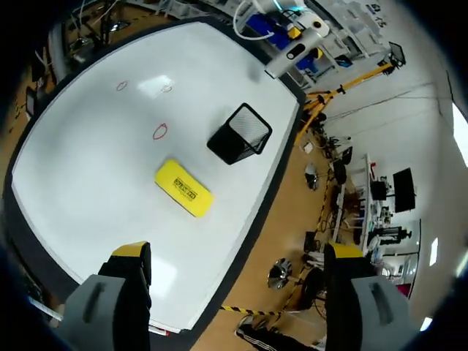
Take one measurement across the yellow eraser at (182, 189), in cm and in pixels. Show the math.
Actual size ≈ 4.9 cm
Opposite edges: (174, 199), (193, 178)
Apparent size = √((193 - 174)² + (199 - 178)²) = 28 px
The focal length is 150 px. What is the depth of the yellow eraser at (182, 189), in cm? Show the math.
Distance = focal length × actual size / apparent size = 150 × 4.9 / 28 = 26.2 cm
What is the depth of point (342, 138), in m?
2.276
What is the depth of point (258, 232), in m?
0.354
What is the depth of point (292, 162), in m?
1.738
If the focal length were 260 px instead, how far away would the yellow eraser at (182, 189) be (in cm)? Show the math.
Distance = focal length × actual size / apparent size = 260 × 4.9 / 28 = 45.5 cm
